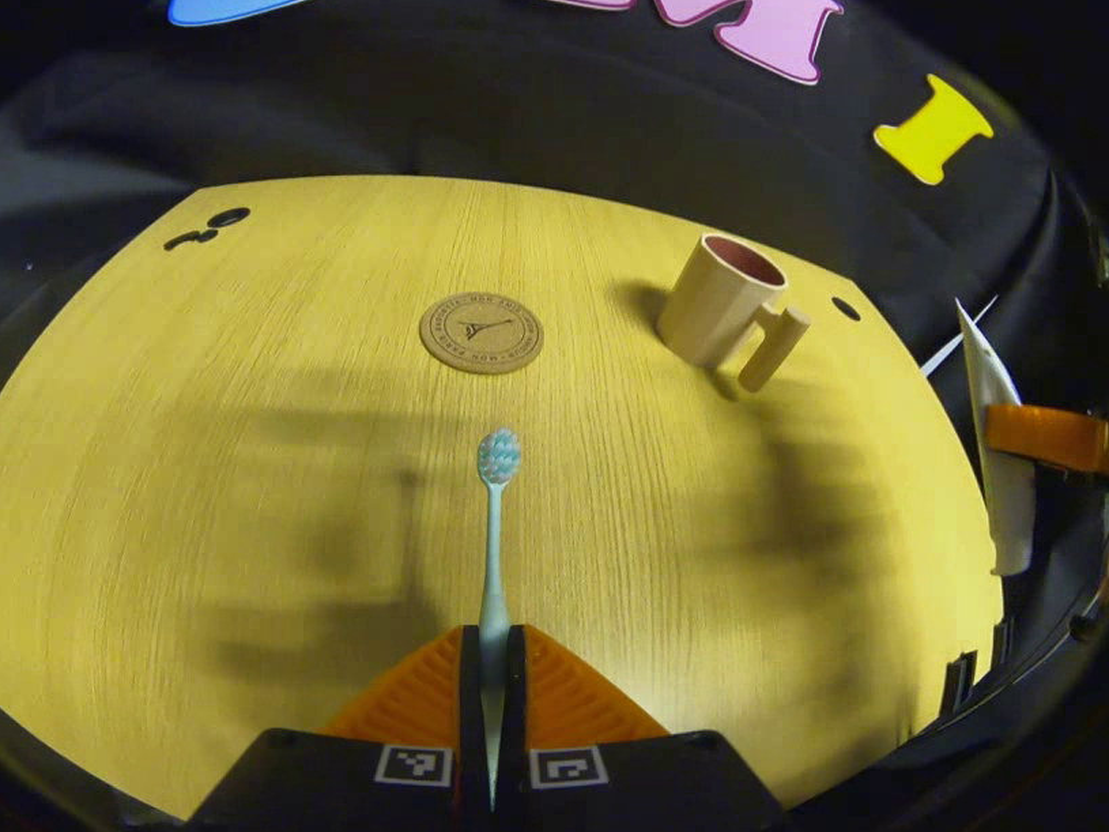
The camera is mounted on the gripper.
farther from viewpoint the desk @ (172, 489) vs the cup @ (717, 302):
the cup
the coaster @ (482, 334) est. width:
8.8 centimeters
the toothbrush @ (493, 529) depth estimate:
15.1 centimeters
